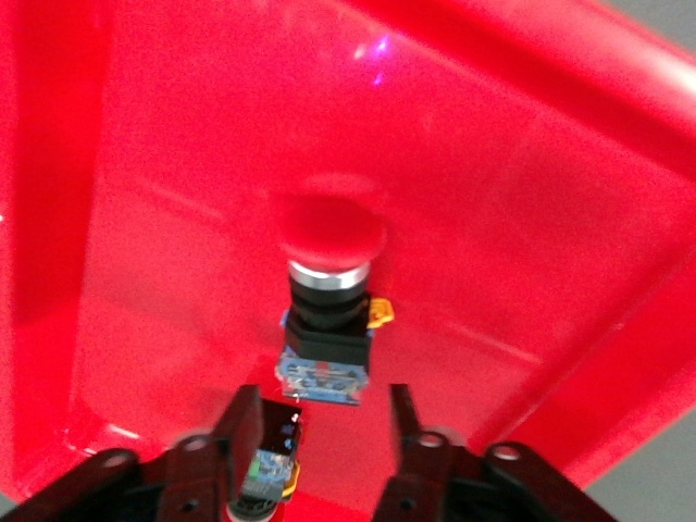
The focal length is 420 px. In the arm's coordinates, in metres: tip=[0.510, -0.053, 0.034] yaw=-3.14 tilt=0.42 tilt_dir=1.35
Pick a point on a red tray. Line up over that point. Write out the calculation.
Red tray: pixel (516, 135)
Going straight down, the gripper lands at: (330, 396)
Gap right in the image ≈ 0.063 m
Gap up in the image ≈ 0.103 m
Image right, in the arm's axes = (cos(yaw), sin(yaw)) = (cos(-3.14), sin(-3.14)) = (-1.000, -0.002)
Image up, in the arm's axes = (-sin(yaw), cos(yaw)) = (0.002, -1.000)
Move = gap right × image right + gap up × image up = 0.063 × (-1.000, -0.002) + 0.103 × (0.002, -1.000) = (-0.063, -0.103) m
Target = tip + move = (0.510, -0.053) + (-0.063, -0.103) = (0.447, -0.156) m
Distance to move = √((-0.063)² + (-0.103)²) = 0.121 m
Lined up already (within 0.02 m)? 0.121 ≥ 0.02, so no
